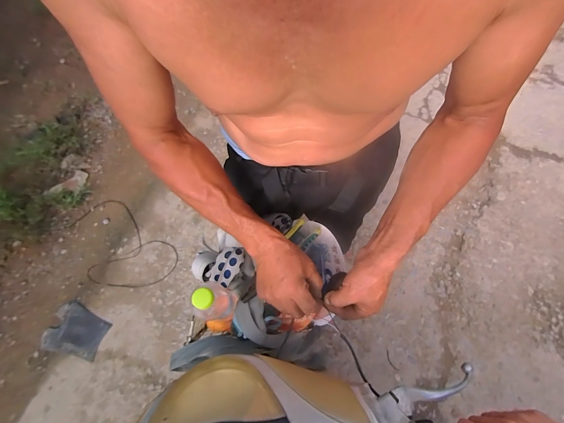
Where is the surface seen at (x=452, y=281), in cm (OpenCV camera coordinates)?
(83.7, 34.3, 131.8)

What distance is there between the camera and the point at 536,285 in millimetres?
1302

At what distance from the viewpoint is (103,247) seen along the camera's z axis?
1477 millimetres

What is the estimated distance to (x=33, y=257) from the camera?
1.467m

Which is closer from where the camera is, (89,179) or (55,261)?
(55,261)

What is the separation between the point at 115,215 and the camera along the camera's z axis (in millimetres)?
1565

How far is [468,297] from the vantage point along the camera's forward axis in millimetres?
1273

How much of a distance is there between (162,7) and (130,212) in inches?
63.29

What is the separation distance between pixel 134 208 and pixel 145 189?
138 mm

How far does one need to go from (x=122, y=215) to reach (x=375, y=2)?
5.625 ft

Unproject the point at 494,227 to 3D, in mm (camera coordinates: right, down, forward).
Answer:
(1127, 82, 1421)

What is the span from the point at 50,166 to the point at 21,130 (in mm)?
352

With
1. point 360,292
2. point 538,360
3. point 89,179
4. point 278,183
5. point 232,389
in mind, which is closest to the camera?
point 232,389

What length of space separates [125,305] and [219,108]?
4.617 feet

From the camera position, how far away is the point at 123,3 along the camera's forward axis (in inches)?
8.05

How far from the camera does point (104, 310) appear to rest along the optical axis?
135.7 cm

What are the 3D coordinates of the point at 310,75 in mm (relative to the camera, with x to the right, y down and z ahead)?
(26, -122, 240)

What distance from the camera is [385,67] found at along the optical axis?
0.228 metres

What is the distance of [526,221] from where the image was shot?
1.396m

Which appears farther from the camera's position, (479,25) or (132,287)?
(132,287)

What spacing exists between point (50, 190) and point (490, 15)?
6.640ft

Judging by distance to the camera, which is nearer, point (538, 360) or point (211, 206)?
point (211, 206)

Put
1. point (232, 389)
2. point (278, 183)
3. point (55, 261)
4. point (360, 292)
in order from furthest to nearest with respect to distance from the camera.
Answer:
point (55, 261)
point (278, 183)
point (360, 292)
point (232, 389)
